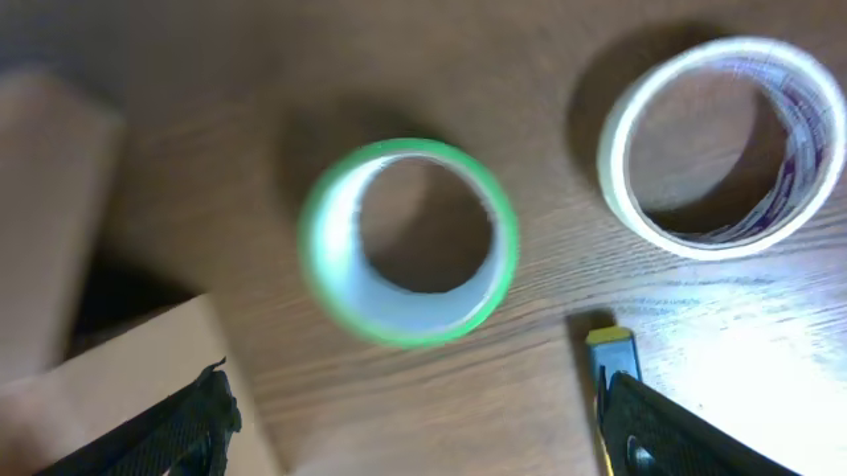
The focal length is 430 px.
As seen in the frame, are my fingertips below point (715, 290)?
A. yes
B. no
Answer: A
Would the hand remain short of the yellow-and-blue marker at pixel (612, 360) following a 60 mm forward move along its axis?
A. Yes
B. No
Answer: A
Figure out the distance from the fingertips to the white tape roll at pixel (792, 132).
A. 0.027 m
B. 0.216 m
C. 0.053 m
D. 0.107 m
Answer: B
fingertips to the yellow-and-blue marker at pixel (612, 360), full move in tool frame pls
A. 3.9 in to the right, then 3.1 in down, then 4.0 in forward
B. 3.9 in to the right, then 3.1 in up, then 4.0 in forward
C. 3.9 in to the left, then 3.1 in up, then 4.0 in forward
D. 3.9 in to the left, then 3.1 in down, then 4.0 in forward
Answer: A
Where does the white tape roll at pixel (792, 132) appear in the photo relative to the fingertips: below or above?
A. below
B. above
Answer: B
